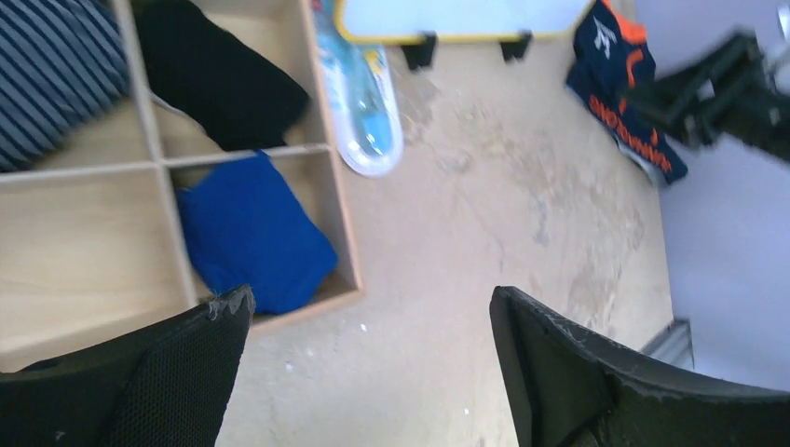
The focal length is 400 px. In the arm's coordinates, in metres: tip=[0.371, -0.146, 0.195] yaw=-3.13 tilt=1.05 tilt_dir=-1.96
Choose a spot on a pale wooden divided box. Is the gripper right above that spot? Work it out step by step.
Pale wooden divided box: pixel (97, 275)
Where the gripper would land: (271, 282)
Gap right in the picture ≈ -0.092 m
Gap up in the picture ≈ 0.004 m
Picture right, in the arm's axes = (cos(yaw), sin(yaw)) = (cos(-3.13), sin(-3.13)) = (-1.000, -0.012)
Picture up, in the arm's axes = (-sin(yaw), cos(yaw)) = (0.012, -1.000)
Move = gap right × picture right + gap up × picture up = -0.092 × (-1.000, -0.012) + 0.004 × (0.012, -1.000) = (0.092, -0.003) m
Target = tip + move = (0.371, -0.146) + (0.092, -0.003) = (0.463, -0.149) m
Distance to move = √(0.092² + (-0.003)²) = 0.092 m
Lined up (within 0.02 m)? 0.092 ≥ 0.02, so no
